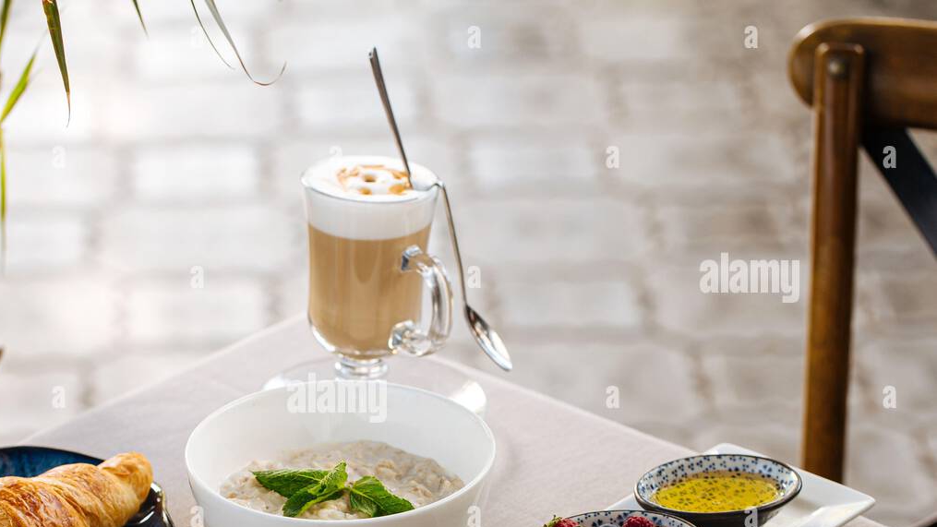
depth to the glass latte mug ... 4.2 feet
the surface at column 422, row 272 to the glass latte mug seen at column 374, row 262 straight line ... 0.1 feet
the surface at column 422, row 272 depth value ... 4.2 feet
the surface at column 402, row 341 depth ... 4.3 feet
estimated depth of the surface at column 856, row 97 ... 4.2 feet
